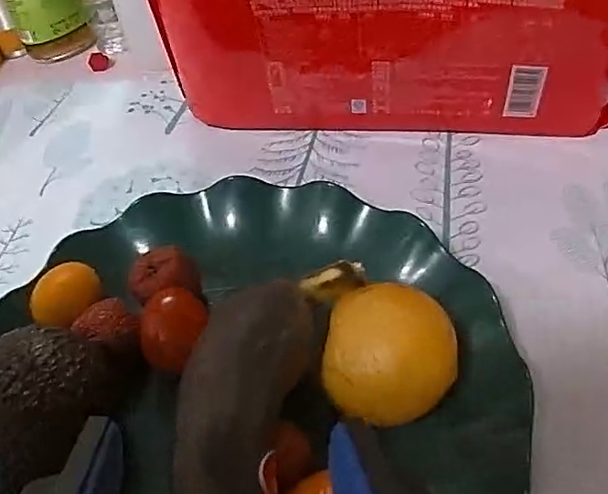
(1) Which has more distance from the camera: the dark banana seen at 237,480 or the green plate seen at 488,315?
Solution: The green plate
(2) Let me know the depth of point 202,279.
Solution: 26.3 cm
(3) What's the straight distance from the dark banana seen at 237,480 over to the green plate seen at 488,315?
Solution: 12.4 cm
(4) Which is the more faraway one, point 47,357 or point 595,20?
Solution: Point 595,20
(5) Q: distance between point 325,20 and point 166,243?
Solution: 14.2 cm
(6) What depth would a depth sensor at the camera report for point 80,318?
Solution: 22.6 cm
